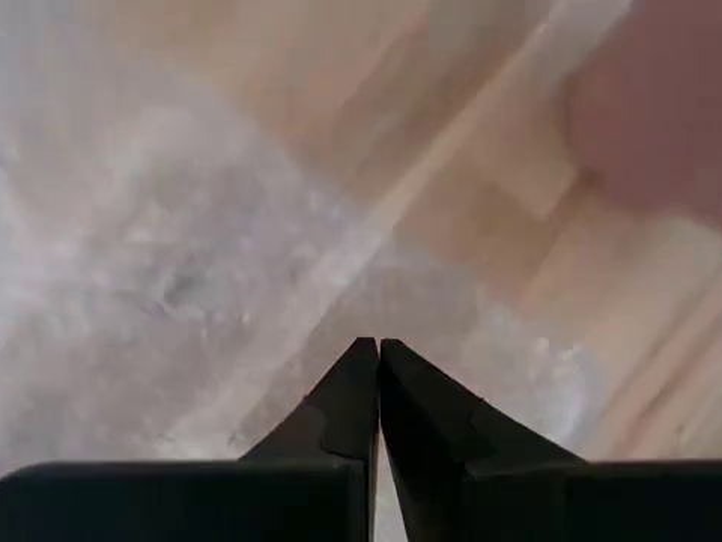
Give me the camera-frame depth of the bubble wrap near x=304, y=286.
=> Approximately 183 mm.
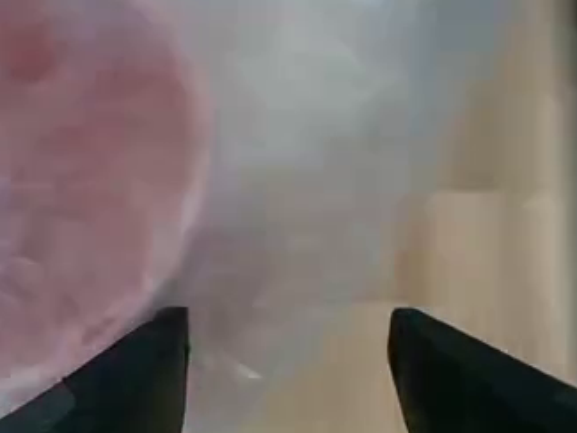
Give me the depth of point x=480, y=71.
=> Approximately 205 mm.
